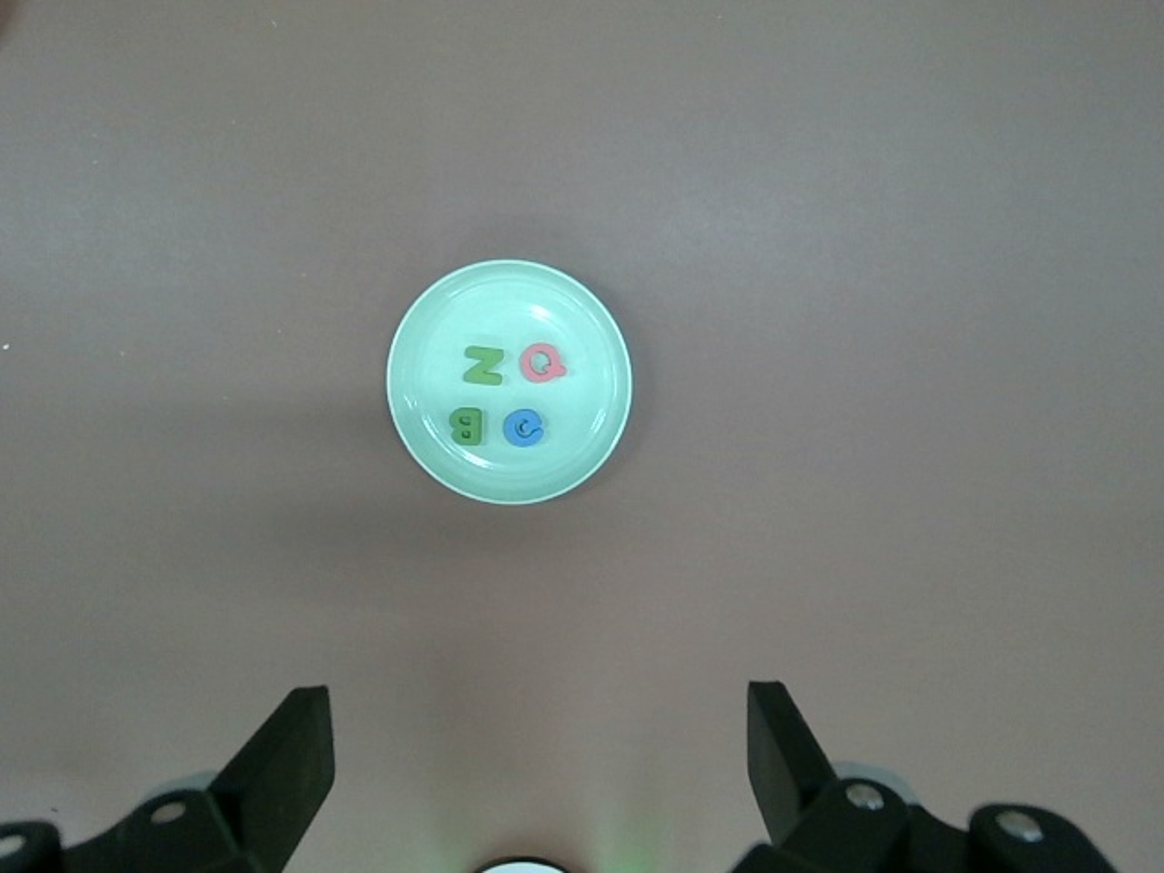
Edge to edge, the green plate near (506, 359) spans 19.6 centimetres.
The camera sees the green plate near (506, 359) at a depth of 58.7 centimetres.
